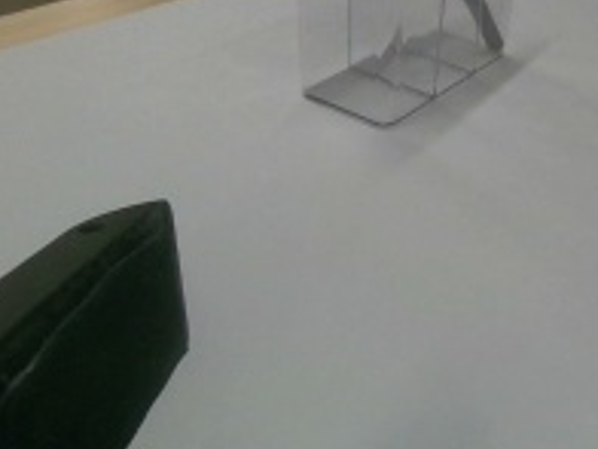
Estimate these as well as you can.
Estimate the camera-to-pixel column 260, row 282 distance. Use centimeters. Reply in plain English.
24.4 cm, roughly.
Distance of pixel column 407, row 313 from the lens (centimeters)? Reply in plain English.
Roughly 22.8 cm from the viewpoint.
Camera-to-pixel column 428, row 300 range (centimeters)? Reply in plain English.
Its depth is about 23.2 cm.
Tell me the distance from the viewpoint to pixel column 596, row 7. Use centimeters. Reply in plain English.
The depth is 45.9 cm.
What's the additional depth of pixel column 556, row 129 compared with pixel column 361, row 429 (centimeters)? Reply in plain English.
Pixel column 556, row 129 is 12.8 cm farther back.
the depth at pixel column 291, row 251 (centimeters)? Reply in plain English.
About 25.6 cm from the camera.
